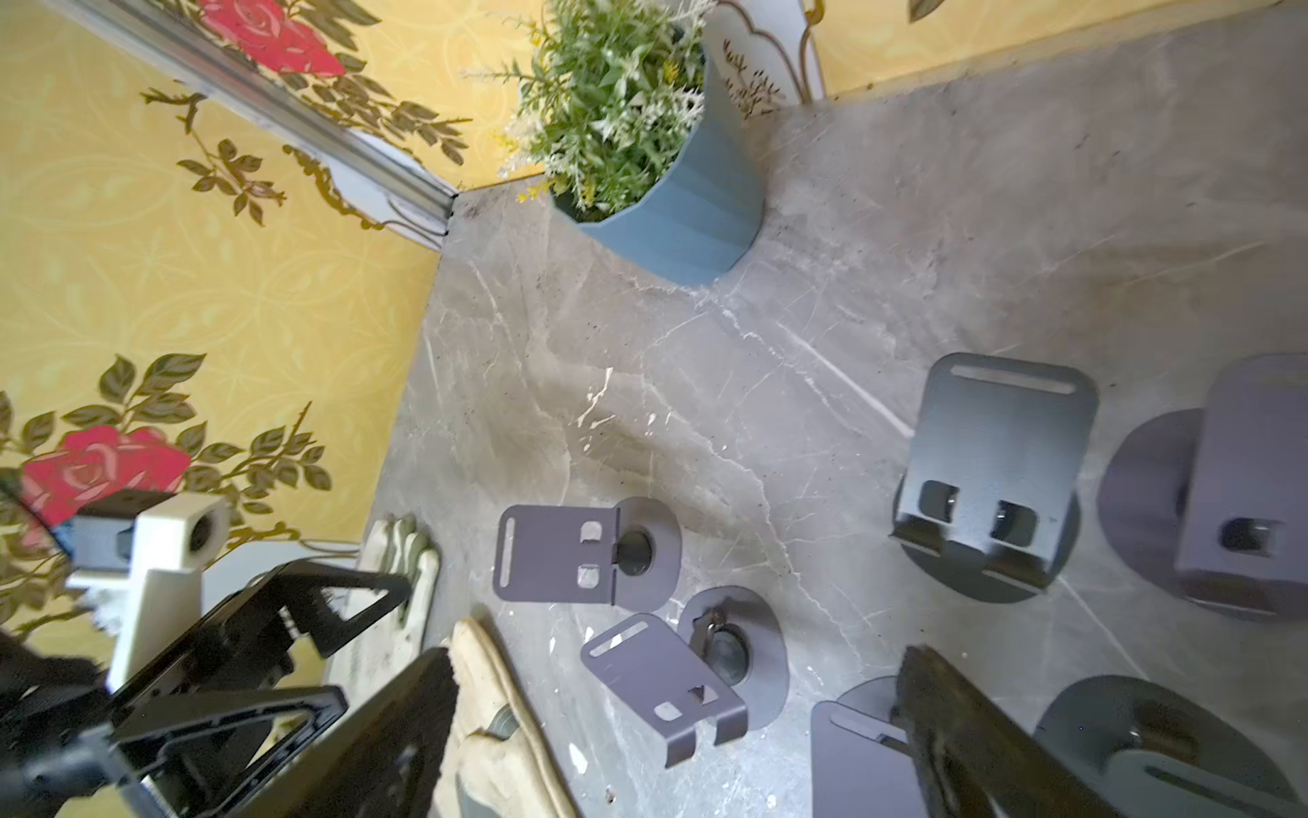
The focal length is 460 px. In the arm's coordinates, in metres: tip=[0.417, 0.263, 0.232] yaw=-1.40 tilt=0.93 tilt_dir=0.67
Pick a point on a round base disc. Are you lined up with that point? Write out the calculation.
Round base disc: pixel (751, 620)
Where the gripper would land if it went straight down: (872, 609)
Gap right in the picture ≈ -0.078 m
Gap up in the picture ≈ -0.010 m
Picture right, in the arm's axes = (cos(yaw), sin(yaw)) = (cos(-1.40), sin(-1.40)) = (0.170, -0.985)
Picture up, in the arm's axes = (-sin(yaw), cos(yaw)) = (0.985, 0.170)
Move = gap right × picture right + gap up × picture up = -0.078 × (0.170, -0.985) + (-0.010) × (0.985, 0.170) = (-0.023, 0.075) m
Goal = tip + move = (0.417, 0.263) + (-0.023, 0.075) = (0.394, 0.338) m
Length of the move = √((-0.023)² + 0.075²) = 0.078 m
Lined up (within 0.02 m)? 0.078 ≥ 0.02, so no
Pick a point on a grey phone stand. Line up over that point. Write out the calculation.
Grey phone stand: pixel (988, 512)
Where the gripper would land if it went straight down: (872, 609)
Gap right in the picture ≈ 0.063 m
Gap up in the picture ≈ 0.042 m
Picture right, in the arm's axes = (cos(yaw), sin(yaw)) = (cos(-1.40), sin(-1.40)) = (0.170, -0.985)
Picture up, in the arm's axes = (-sin(yaw), cos(yaw)) = (0.985, 0.170)
Move = gap right × picture right + gap up × picture up = 0.063 × (0.170, -0.985) + 0.042 × (0.985, 0.170) = (0.052, -0.055) m
Goal = tip + move = (0.417, 0.263) + (0.052, -0.055) = (0.469, 0.208) m
Length of the move = √(0.052² + (-0.055)²) = 0.076 m
Lined up before the move (within 0.02 m)? 0.076 ≥ 0.02, so no
